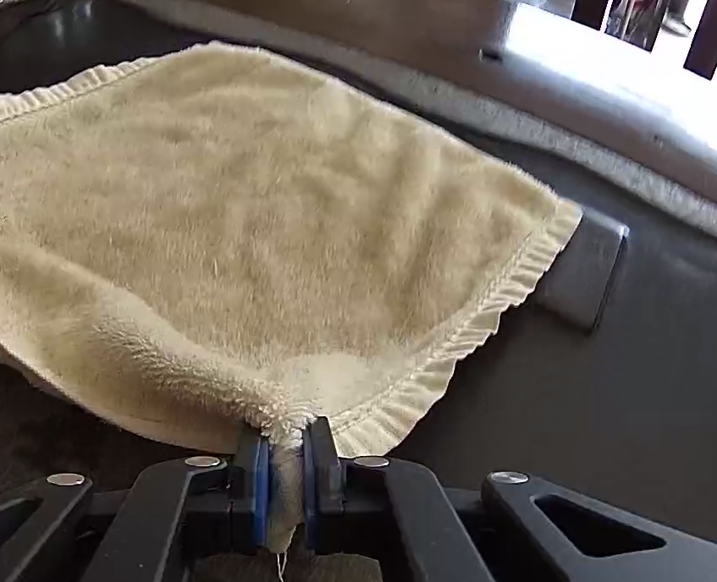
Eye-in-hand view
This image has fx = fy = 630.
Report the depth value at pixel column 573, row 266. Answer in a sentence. Relative to the camera, pixel column 573, row 266 sits at a depth of 0.346 metres.
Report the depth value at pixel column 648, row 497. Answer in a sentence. Relative to the camera, pixel column 648, row 497 sits at a depth of 0.255 metres.
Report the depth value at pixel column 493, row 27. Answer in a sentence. Relative to the camera, pixel column 493, row 27 sits at a depth of 0.538 metres.
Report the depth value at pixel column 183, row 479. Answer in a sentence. Relative to the camera, pixel column 183, row 479 sits at a depth of 0.087 metres.
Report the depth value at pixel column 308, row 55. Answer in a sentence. Relative to the camera, pixel column 308, row 55 sits at a depth of 0.463 metres.
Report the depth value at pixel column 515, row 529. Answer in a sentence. Relative to the camera, pixel column 515, row 529 sits at a depth of 0.077 metres.
